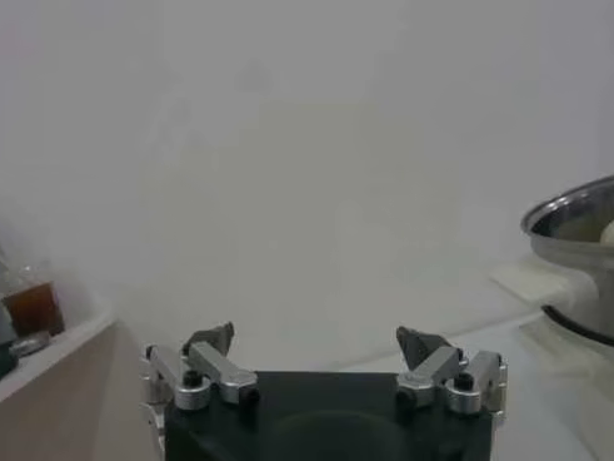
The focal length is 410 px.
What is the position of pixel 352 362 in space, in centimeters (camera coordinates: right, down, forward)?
(7.6, 22.4, 69.8)

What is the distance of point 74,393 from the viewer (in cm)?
75.5

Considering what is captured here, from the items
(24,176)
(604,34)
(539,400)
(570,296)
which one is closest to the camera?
(570,296)

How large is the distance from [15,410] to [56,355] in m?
0.310

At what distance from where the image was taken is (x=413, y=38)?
24.51 inches

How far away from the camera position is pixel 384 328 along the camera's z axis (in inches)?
27.30

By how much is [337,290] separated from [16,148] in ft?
1.940

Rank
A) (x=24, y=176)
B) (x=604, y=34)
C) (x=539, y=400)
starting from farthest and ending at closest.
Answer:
(x=24, y=176), (x=604, y=34), (x=539, y=400)

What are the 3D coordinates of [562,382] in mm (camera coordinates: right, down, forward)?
(297, 177, 478)

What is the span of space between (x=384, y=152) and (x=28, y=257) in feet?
2.103

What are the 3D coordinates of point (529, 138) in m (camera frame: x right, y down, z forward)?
(0.341, -0.141, 0.633)

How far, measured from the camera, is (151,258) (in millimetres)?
701

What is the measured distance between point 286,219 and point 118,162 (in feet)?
0.976

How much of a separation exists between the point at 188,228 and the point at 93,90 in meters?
0.270

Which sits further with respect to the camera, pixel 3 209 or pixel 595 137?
pixel 3 209

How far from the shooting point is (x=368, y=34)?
62.6cm

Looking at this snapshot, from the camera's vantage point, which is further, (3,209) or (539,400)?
(3,209)

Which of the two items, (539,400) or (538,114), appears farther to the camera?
(538,114)

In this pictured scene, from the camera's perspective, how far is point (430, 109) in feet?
2.089

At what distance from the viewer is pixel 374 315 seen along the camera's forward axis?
69.1 cm

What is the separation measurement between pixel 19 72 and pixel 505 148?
792mm

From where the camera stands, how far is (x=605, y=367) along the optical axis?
296 mm

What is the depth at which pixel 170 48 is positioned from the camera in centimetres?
64.6
